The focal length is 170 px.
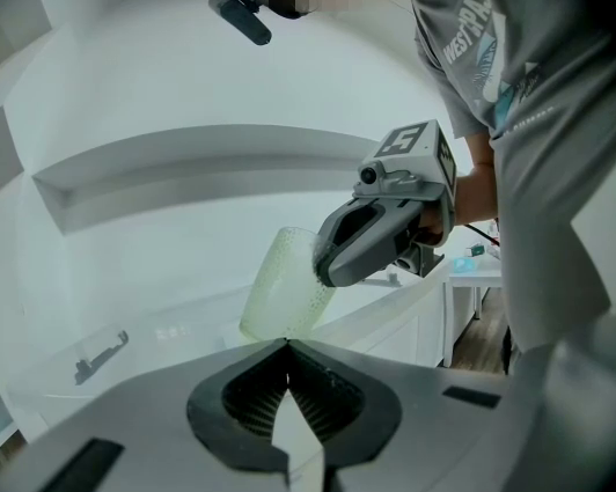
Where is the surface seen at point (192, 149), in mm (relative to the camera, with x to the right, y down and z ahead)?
(-303, -264, 378)

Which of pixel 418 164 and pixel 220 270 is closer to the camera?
pixel 418 164

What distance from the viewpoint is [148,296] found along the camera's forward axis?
1.170 ft

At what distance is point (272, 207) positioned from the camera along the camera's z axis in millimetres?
536

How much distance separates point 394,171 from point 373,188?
2.6 centimetres

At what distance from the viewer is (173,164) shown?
0.38m

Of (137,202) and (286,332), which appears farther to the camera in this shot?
(137,202)

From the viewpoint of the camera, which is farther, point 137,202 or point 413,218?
point 137,202

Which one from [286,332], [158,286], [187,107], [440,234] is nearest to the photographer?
[286,332]

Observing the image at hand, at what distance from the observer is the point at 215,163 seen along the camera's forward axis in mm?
446

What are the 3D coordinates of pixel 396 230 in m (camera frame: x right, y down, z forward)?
(0.068, -0.012, 0.130)

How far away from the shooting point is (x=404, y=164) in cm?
15.0

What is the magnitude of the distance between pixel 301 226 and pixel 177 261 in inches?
15.62

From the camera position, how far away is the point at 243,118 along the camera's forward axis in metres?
0.36

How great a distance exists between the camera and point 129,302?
0.33 metres

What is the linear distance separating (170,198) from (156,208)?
48 millimetres

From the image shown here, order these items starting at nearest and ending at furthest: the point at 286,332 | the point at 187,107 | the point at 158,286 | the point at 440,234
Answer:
1. the point at 286,332
2. the point at 440,234
3. the point at 187,107
4. the point at 158,286

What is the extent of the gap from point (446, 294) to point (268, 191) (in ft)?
4.00

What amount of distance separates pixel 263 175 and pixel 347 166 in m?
0.37

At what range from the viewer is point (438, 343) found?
98.9cm

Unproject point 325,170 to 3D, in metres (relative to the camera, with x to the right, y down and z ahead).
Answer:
(0.071, -0.286, 0.640)

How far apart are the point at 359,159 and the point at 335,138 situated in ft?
0.79

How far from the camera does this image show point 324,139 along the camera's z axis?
1.740ft
